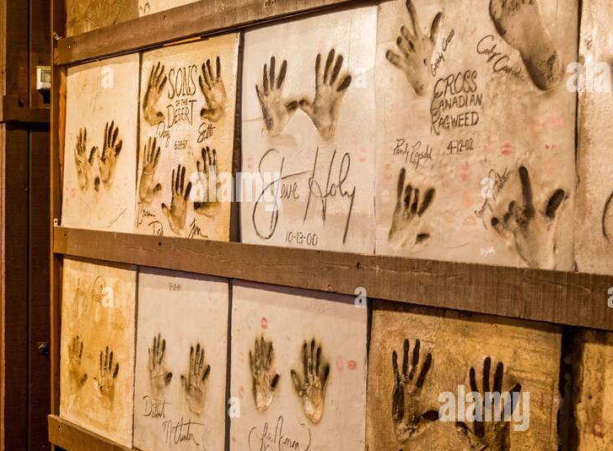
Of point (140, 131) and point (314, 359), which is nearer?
point (314, 359)

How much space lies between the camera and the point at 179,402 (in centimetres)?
293

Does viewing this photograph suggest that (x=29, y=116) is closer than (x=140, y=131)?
No

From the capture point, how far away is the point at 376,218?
224 centimetres

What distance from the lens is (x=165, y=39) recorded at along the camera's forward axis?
295 centimetres

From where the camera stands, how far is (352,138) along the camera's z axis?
2303 millimetres

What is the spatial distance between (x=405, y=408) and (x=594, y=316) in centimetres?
54

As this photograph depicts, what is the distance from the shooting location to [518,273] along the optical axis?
1.88 metres

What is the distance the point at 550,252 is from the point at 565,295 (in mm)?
87

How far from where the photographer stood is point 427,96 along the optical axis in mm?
2101

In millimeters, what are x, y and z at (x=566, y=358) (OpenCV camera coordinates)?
(458, 235, 1828)

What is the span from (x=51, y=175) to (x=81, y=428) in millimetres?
907

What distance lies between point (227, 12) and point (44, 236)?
1.44 m

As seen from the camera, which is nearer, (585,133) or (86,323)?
(585,133)

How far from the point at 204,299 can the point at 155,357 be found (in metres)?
0.34

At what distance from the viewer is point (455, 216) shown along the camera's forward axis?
2.04 meters

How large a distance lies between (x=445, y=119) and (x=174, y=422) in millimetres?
1363

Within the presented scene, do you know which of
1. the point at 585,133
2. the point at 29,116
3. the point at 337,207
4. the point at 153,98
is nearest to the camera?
the point at 585,133

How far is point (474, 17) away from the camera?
2.00 metres

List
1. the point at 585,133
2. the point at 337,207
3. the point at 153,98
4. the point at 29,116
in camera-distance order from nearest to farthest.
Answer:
the point at 585,133, the point at 337,207, the point at 153,98, the point at 29,116

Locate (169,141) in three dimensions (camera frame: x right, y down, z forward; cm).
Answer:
(-41, -25, 297)

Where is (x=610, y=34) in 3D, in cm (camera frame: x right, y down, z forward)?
(51, -32, 174)

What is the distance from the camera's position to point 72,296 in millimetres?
3530
